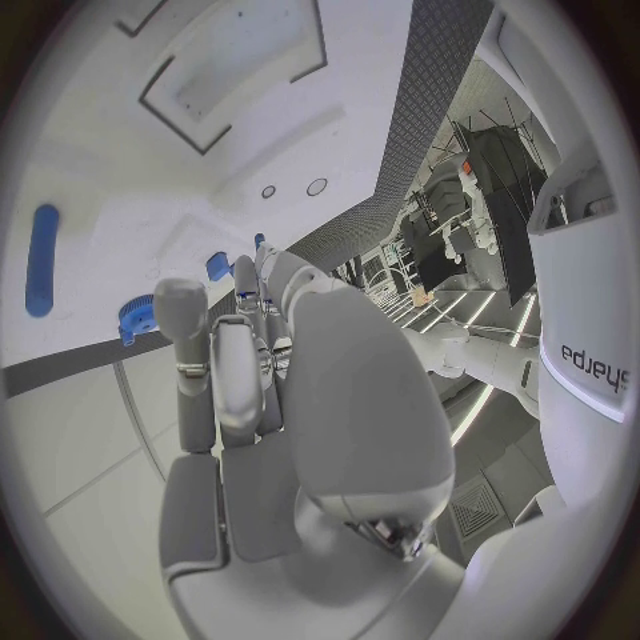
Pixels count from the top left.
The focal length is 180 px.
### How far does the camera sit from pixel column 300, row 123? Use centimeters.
About 8.9 cm from the camera.

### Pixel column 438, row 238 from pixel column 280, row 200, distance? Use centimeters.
approx 257.3 cm

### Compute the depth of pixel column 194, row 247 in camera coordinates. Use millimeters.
About 139 mm from the camera.

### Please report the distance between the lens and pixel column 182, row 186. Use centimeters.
Close to 8.2 cm.

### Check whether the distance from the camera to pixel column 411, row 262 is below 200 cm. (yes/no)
No.

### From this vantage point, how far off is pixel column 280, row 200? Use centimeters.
15.1 cm, roughly.

